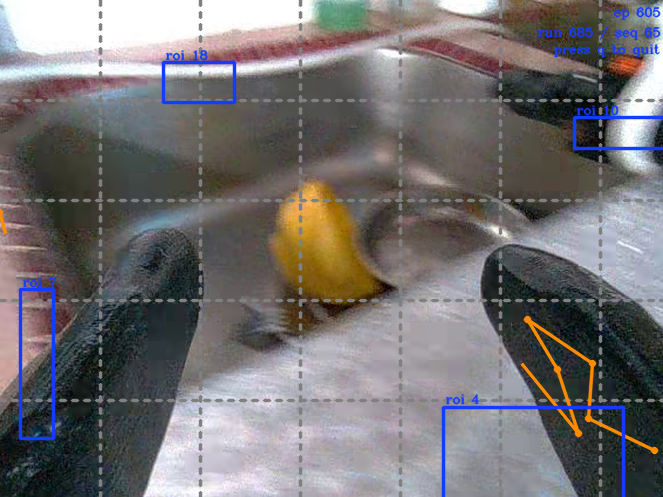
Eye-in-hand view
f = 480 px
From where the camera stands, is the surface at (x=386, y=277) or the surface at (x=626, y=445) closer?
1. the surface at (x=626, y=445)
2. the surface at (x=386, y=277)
1
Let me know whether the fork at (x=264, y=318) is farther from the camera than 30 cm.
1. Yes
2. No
1
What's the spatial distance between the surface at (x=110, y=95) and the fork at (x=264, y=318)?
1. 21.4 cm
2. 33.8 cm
1
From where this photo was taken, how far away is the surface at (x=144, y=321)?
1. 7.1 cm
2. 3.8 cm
1
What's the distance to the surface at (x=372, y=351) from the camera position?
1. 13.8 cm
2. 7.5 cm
1
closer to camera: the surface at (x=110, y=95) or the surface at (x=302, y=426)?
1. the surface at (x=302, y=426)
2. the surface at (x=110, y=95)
1
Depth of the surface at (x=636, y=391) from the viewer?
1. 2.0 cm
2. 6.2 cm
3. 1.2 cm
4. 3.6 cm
2
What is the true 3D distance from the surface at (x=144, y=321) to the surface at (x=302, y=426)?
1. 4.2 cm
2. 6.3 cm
2
